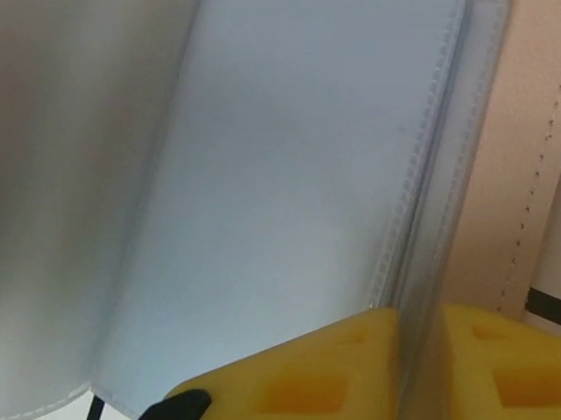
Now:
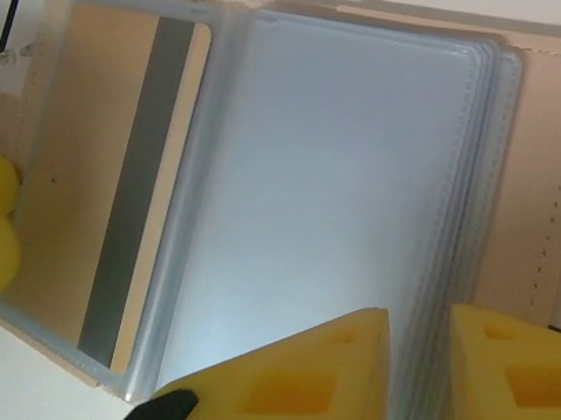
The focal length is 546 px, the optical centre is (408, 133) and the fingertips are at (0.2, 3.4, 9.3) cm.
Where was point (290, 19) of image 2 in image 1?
out of view
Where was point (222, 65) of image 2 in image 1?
[186, 7]
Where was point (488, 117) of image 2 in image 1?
[468, 62]
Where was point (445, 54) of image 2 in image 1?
out of view
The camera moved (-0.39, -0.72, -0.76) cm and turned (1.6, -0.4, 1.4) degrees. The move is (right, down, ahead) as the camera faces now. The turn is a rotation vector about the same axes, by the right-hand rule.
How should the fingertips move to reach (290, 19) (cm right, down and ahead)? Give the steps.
In image 1: out of view, so can't triangulate
Depth by eye ≈ 12.2 cm
Right of the camera = (x - centre x) · depth / focal length = (290 - 408) · 12.2 / 546 = -2.6 cm
Down from the camera = (y - centre y) · depth / focal length = (19 - 133) · 12.2 / 546 = -2.5 cm
From the fingertips = (right, down, depth) - fingertips = (-2.6, -2.5, 12.2) - (0.2, 3.4, 9.3) = (-2.8, -5.9, 2.9) cm
Is that point where the fingertips would close? no
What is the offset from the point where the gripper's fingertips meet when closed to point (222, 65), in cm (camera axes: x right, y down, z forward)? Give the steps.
In image 1: (186, 7)
Lens distortion: small
Corrected for the turn = (186, 7) rotated by (-1.6, 0.4, -1.4) degrees = (189, 29)
Disparity in y = 29 - 65 = -36 px
Pixels from centre = 29 - 133 = -104 px
Depth = (focal length · move down - pixels from centre · move ahead) / disparity = (546 · (-0.72) - (-104) · (-0.76)) / (-36) = (-393.12 - 79.04) / (-36) = -472.16 / (-36) = 13.1 cm
Right of the camera = (x - centre x) · depth / focal length = (222 - 408) · 13.1 / 546 = -4.5 cm
Down from the camera = (y - centre y) · depth / focal length = (65 - 133) · 13.1 / 546 = -1.6 cm
From the fingertips = (right, down, depth) - fingertips = (-4.5, -1.6, 13.1) - (0.2, 3.4, 9.3) = (-4.7, -5.0, 3.8) cm
Is that point where the fingertips would close? no
